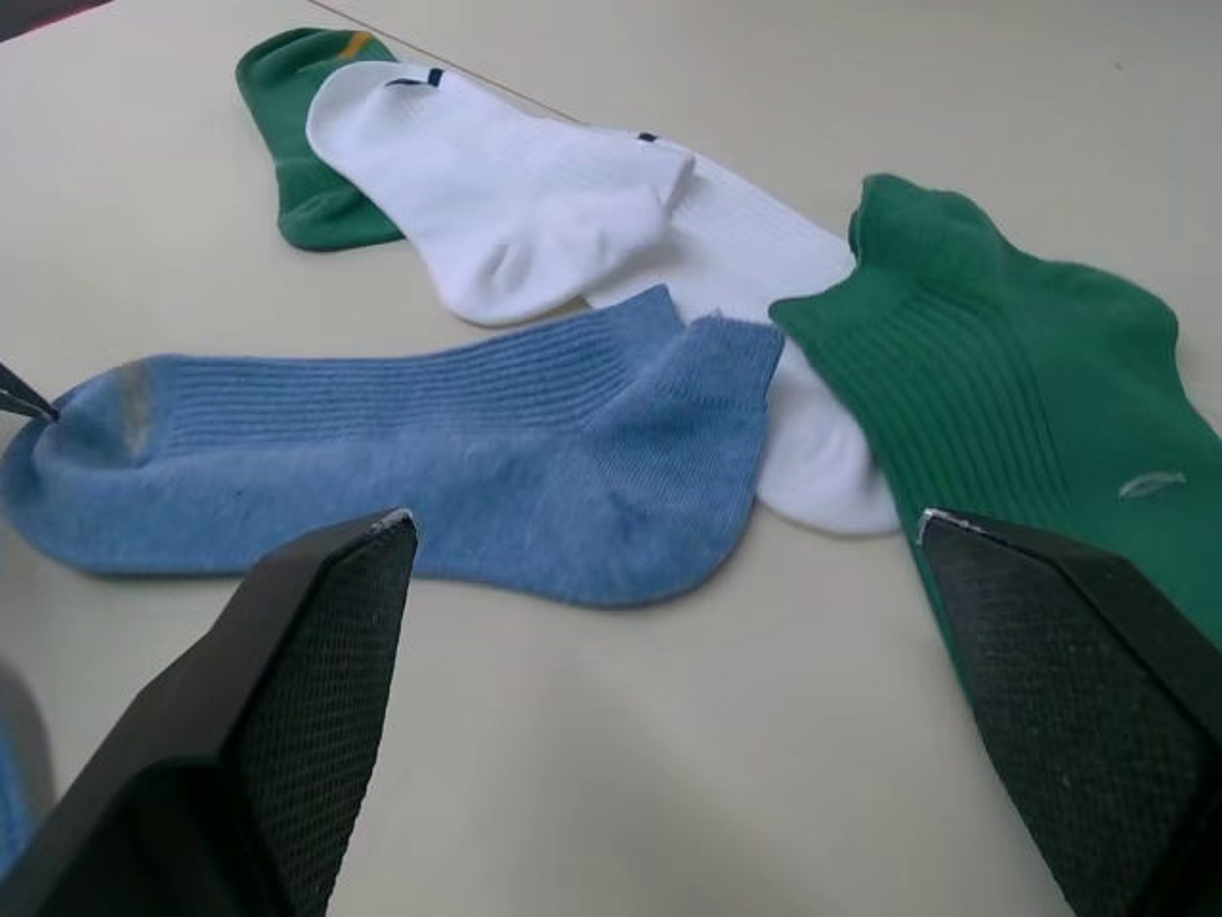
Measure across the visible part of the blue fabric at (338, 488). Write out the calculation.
Actual size ≈ 20.3 cm
Endpoints: (21, 532), (764, 429)
Size in pixels = √((764 - 21)² + (532 - 429)²) = 750 px
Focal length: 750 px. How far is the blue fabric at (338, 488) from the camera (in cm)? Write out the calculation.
Distance = focal length × actual size / size in pixels = 750 × 20.3 / 750 = 20.3 cm
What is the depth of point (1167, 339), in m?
0.18
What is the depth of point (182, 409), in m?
0.23
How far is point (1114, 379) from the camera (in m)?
0.18
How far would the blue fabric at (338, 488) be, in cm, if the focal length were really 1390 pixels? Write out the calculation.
Distance = focal length × actual size / size in pixels = 1390 × 20.3 / 750 = 37.6 cm
